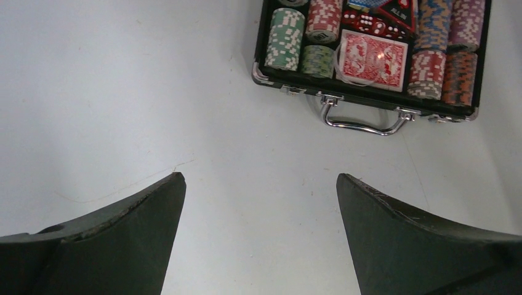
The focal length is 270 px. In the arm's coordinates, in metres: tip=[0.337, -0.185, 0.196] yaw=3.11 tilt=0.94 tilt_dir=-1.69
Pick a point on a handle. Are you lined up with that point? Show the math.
Handle: pixel (329, 101)
Where the gripper would land if it went straight down: (241, 170)
Gap right in the picture ≈ 0.102 m
Gap up in the picture ≈ 0.084 m
Picture right, in the arm's axes = (cos(yaw), sin(yaw)) = (cos(3.11), sin(3.11)) = (-1.000, 0.032)
Picture up, in the arm's axes = (-sin(yaw), cos(yaw)) = (-0.032, -1.000)
Move = gap right * picture right + gap up * picture up = 0.102 * (-1.000, 0.032) + 0.084 * (-0.032, -1.000) = (-0.105, -0.081) m
New position = tip + move = (0.337, -0.185) + (-0.105, -0.081) = (0.232, -0.266) m
Distance to move = sqrt((-0.105)^2 + (-0.081)^2) = 0.133 m
Lined up (within 0.02 m)? 0.133 >= 0.02, so no
